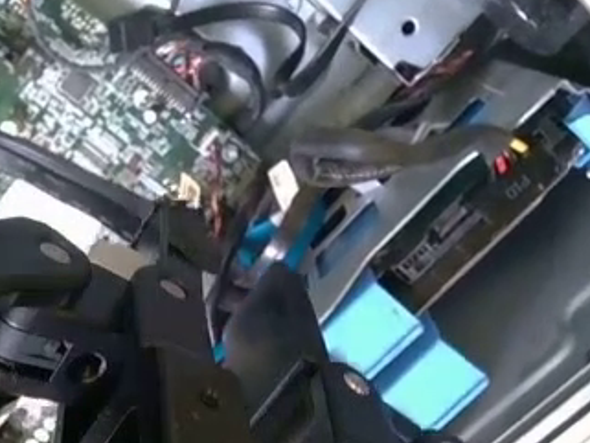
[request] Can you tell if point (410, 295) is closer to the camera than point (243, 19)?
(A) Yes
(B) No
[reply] A
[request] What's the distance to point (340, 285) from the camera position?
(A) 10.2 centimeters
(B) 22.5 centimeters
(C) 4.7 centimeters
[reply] B
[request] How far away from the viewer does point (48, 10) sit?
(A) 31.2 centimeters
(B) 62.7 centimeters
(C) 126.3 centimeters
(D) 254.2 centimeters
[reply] A
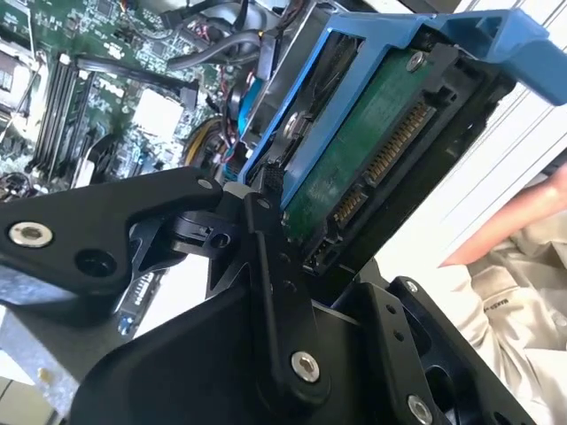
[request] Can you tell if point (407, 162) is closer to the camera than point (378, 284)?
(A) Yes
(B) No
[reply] A
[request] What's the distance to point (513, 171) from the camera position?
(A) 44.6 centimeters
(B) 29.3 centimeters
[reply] A
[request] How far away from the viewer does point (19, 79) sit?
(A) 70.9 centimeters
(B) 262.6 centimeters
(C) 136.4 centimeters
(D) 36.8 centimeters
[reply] D
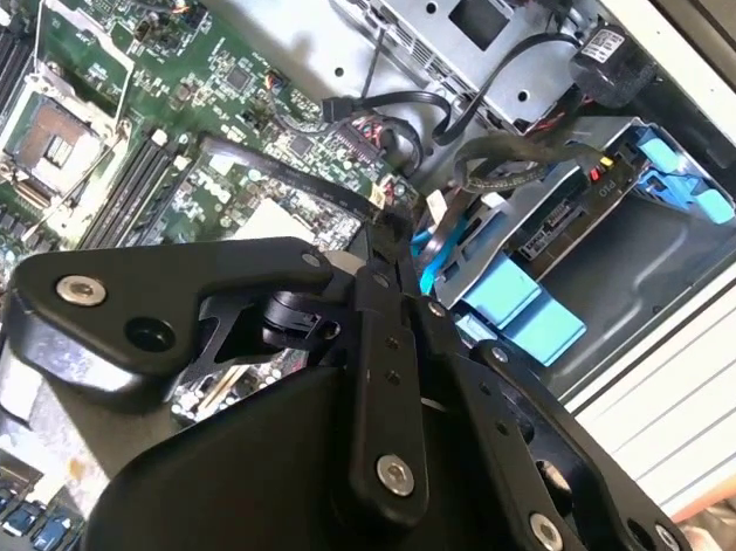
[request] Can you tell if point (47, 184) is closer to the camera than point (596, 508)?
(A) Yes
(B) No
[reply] B
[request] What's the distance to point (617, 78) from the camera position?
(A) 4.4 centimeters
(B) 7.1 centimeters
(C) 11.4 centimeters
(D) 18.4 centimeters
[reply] D
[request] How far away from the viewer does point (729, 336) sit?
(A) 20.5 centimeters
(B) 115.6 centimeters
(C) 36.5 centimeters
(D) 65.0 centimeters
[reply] C
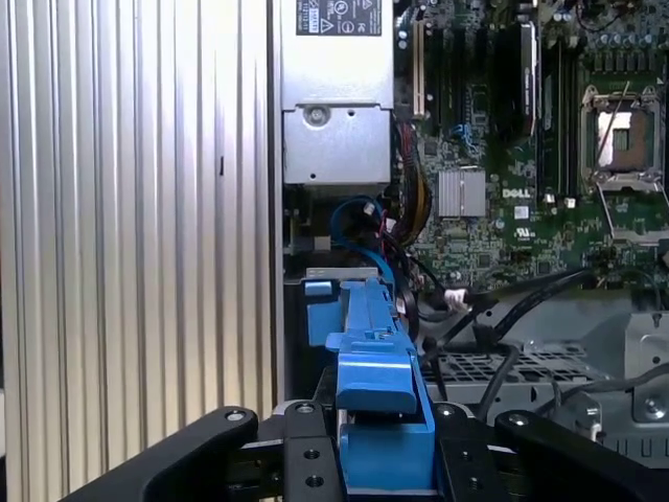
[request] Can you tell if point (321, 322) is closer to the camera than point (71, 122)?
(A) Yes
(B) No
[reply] A
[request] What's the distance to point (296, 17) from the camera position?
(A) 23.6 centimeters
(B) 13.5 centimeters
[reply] A
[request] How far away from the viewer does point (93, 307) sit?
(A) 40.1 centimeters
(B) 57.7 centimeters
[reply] A
